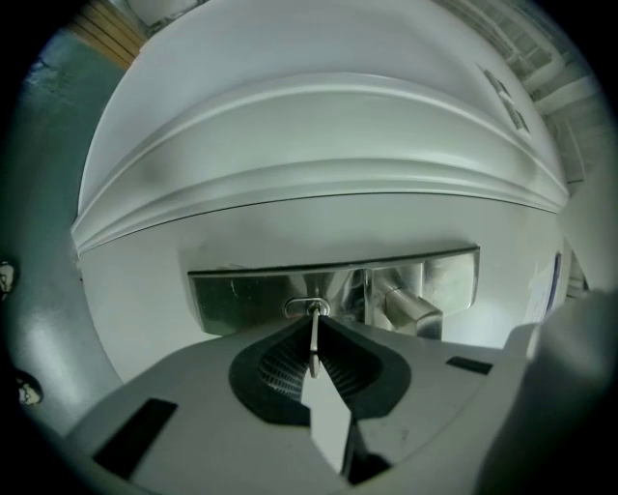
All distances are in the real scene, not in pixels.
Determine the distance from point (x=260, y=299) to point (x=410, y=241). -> 5.5 in
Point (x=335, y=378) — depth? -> 3.2 in
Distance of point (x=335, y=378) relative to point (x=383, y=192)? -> 6.0 in
